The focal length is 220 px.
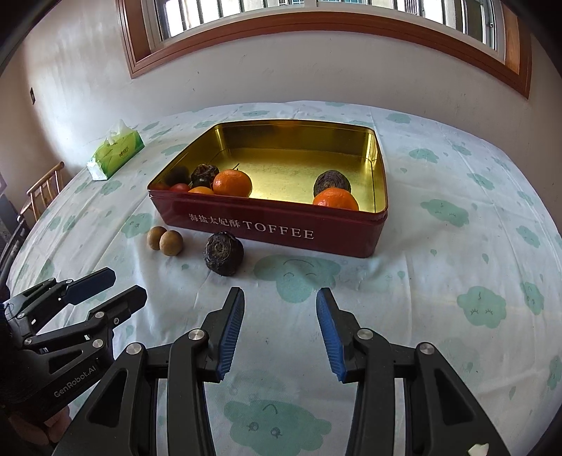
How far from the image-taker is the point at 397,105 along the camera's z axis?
19.27 inches

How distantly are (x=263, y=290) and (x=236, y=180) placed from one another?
0.11m

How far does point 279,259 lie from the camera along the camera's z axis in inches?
7.22

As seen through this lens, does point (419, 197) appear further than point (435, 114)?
No

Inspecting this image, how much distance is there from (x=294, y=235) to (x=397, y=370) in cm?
13.2

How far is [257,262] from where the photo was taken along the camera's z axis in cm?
18.5

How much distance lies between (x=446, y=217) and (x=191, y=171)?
33.0cm

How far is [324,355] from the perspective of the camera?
13.0 cm

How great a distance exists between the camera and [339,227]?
6.23 inches

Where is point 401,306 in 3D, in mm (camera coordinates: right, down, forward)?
(95, 53, 144)

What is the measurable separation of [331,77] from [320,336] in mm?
663

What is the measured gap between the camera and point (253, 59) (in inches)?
19.88

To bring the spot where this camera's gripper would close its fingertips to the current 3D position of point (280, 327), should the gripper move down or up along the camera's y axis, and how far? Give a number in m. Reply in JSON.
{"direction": "down", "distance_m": 0.028}

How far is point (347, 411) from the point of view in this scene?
0.10 meters

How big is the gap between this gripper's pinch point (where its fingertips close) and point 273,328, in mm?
34

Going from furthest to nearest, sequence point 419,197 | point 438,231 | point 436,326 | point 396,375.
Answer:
point 419,197
point 438,231
point 436,326
point 396,375

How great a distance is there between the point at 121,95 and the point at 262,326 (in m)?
1.20

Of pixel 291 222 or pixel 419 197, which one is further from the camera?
pixel 419 197

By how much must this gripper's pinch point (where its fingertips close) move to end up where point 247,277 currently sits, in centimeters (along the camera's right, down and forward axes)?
(-2.8, -0.4, 4.7)

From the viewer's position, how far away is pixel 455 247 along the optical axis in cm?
17.0

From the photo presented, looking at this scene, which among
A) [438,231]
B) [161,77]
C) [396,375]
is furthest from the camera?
[161,77]

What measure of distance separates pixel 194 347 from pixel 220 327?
0.054ft

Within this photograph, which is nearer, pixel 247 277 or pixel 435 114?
pixel 247 277

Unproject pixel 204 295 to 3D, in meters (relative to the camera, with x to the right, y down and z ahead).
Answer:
(-0.063, 0.047, 0.168)

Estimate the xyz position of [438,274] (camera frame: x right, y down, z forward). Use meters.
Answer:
(0.144, 0.032, 0.156)

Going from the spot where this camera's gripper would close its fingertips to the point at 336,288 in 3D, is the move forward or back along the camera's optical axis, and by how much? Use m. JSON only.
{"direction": "forward", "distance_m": 0.032}

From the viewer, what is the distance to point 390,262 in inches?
6.71
